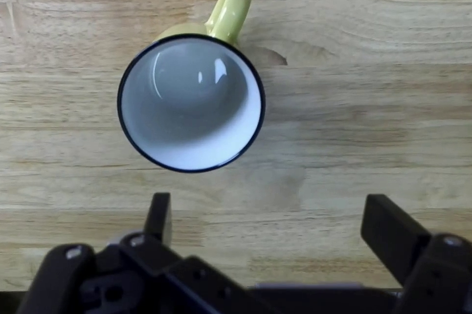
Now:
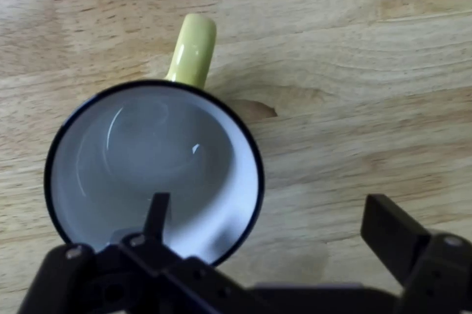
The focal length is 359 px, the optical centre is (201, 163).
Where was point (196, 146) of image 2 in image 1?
[219, 77]
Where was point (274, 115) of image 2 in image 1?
[285, 63]
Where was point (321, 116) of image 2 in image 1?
[321, 70]
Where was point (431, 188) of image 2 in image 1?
[395, 140]
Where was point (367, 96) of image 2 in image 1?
[361, 59]
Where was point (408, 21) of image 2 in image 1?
[408, 3]
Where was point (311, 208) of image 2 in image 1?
[299, 141]
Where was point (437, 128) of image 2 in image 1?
[411, 93]
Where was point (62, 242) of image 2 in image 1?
[108, 136]
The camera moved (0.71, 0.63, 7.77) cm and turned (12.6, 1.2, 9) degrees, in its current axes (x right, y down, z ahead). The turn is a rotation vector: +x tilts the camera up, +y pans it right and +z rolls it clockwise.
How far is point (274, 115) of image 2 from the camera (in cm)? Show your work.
Match in image 1: (285, 63)
Lens distortion: small
With the camera's turn undone = (285, 63) rotated by (-12.6, -1.2, -9) degrees = (264, 134)
Disparity in y = 134 - 115 = 19 px
Pixels from centre = 134 - 163 = -29 px
Depth = (focal length * move down - pixels from centre * move ahead) / disparity = (359 * 0.63 - (-29) * 7.77) / 19 = (226.17 - (-225.33)) / 19 = 451.5 / 19 = 23.8 cm
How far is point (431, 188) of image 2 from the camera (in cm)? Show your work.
Match in image 1: (395, 140)
Lens distortion: small
With the camera's turn undone = (395, 140) rotated by (-12.6, -1.2, -9) degrees = (386, 189)
Disparity in x = 386 - 431 = -45 px
Pixels from centre = 386 - 201 = 185 px
Depth = (focal length * move right - pixels from centre * move ahead) / disparity = (359 * 0.71 - 185 * 7.77) / (-45) = (254.89 - 1437.45) / (-45) = -1182.56 / (-45) = 26.3 cm
